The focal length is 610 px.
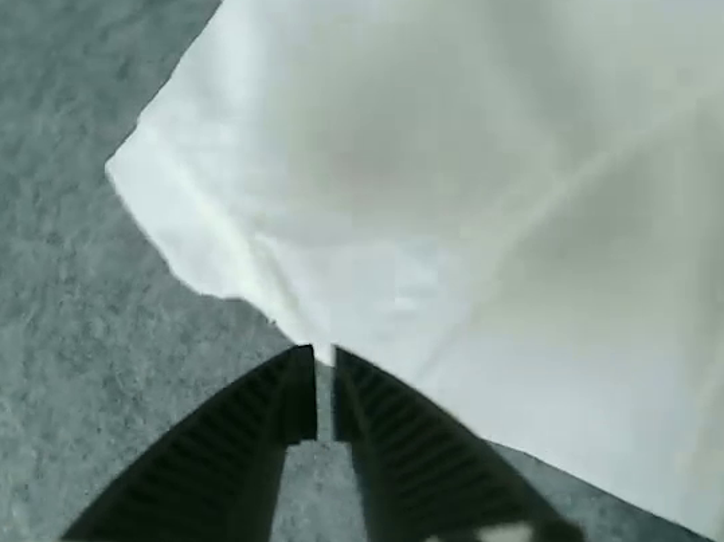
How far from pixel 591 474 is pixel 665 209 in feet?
0.267

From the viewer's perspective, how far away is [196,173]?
20.8 cm

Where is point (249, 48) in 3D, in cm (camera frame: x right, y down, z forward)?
(-3.8, -7.6, 20.5)

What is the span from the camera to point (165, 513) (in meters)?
0.084

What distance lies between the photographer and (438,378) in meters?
0.188

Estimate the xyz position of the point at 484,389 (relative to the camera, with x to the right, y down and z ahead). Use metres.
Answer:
(0.038, 0.037, 0.193)

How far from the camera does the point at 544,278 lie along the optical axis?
0.607 feet

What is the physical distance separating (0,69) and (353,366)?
0.207 meters

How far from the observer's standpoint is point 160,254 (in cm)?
22.4

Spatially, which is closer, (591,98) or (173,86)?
(591,98)

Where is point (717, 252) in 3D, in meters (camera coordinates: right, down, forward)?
(0.099, -0.005, 0.171)

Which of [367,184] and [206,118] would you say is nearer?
[367,184]

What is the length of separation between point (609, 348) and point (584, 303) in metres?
0.015

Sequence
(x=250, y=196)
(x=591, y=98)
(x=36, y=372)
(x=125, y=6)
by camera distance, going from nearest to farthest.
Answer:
1. (x=591, y=98)
2. (x=250, y=196)
3. (x=125, y=6)
4. (x=36, y=372)

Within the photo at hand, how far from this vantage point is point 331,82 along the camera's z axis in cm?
19.6

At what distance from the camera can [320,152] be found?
195mm

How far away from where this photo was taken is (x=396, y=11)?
189 millimetres

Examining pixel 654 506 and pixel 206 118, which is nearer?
pixel 654 506

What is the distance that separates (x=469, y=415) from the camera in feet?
0.634

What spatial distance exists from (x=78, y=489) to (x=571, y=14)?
249mm

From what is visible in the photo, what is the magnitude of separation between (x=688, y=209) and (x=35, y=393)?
0.811 feet

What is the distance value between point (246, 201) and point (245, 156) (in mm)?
16

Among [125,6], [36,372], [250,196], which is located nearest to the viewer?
[250,196]
